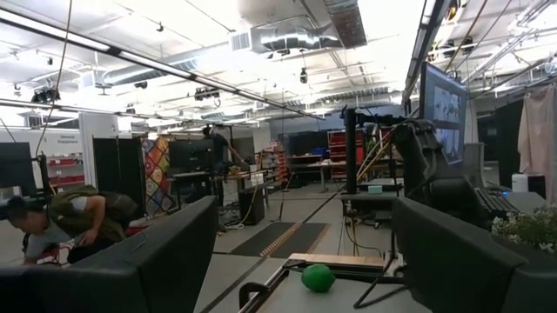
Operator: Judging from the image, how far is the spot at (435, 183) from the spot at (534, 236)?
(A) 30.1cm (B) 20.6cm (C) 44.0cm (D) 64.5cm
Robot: A
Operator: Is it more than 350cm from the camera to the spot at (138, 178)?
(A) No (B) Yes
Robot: B
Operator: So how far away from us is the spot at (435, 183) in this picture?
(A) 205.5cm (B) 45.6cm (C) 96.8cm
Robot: B
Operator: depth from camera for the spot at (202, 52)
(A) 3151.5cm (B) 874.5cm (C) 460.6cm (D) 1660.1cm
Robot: C
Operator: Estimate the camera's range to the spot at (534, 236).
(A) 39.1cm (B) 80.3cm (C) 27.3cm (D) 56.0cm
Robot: D
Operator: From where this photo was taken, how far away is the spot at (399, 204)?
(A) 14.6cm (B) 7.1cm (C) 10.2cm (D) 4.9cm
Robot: C
